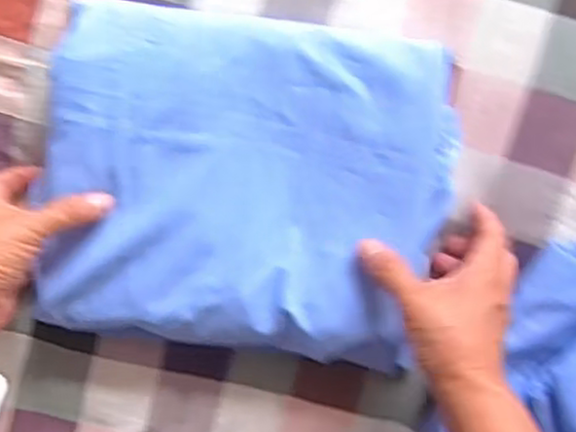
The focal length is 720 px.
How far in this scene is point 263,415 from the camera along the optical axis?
51.9 centimetres

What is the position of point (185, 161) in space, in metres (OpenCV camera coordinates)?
(-0.067, -0.036, 0.468)

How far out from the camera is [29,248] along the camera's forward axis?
0.438 metres

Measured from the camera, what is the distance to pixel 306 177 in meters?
0.479

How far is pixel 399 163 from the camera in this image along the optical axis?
47.8 cm

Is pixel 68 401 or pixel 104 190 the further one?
pixel 68 401

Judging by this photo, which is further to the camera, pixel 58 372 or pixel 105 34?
pixel 58 372

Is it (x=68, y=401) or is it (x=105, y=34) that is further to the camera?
(x=68, y=401)

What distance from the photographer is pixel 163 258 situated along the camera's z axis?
18.38 inches

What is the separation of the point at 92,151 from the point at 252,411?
21.5cm

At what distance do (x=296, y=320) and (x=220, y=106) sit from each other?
0.149 meters

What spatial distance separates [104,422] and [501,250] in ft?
1.003

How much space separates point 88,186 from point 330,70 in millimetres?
177

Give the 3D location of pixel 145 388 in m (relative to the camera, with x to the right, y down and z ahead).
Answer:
(-0.103, 0.124, 0.514)

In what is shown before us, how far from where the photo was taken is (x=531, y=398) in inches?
19.35

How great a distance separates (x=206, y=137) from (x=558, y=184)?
0.822 ft

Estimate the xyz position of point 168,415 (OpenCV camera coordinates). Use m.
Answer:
(-0.087, 0.146, 0.520)

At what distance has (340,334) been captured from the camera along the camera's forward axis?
0.473 m

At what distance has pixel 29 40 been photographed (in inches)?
19.72

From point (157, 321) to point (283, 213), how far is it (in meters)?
0.110

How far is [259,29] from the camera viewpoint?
484 mm
